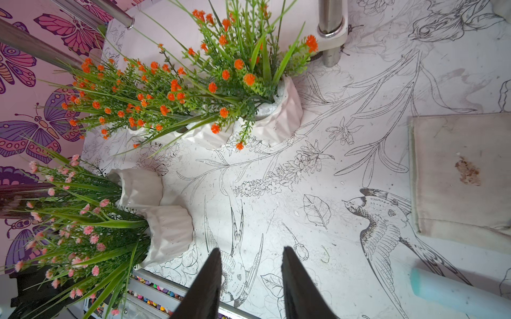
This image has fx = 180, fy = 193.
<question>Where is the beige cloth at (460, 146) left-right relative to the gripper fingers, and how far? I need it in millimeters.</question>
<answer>right by 229</answer>
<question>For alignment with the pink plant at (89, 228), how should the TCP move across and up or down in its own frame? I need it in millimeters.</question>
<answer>left by 190; down by 77</answer>
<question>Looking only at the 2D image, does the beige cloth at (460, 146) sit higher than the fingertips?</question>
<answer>yes</answer>
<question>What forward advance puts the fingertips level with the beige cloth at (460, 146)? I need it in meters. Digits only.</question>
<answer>0.120</answer>
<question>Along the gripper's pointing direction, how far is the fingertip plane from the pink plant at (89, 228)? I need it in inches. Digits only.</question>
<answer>3.5</answer>
